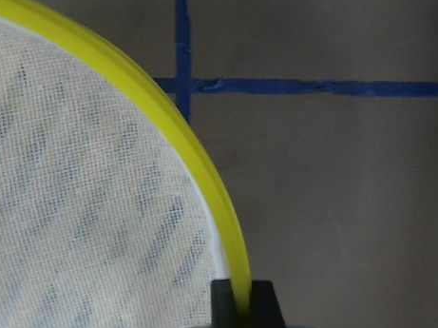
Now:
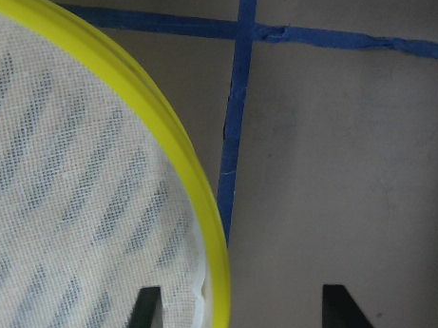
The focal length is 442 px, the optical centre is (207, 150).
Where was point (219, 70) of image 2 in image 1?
hidden
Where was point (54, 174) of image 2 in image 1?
moved
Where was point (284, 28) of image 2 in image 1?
[218, 80]
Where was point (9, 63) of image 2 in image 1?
moved
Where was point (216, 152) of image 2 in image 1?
hidden
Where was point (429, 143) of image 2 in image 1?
[375, 175]
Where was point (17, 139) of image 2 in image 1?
moved
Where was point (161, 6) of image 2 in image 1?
hidden
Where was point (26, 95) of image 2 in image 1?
moved
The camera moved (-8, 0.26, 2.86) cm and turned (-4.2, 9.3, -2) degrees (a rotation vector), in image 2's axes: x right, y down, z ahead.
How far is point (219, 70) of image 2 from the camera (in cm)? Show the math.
In image 1: hidden, so can't triangulate
Estimated depth ≈ 24.9 cm
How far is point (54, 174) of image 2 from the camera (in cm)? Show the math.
In image 1: it moved, so can't triangulate
Estimated depth ≈ 17.3 cm
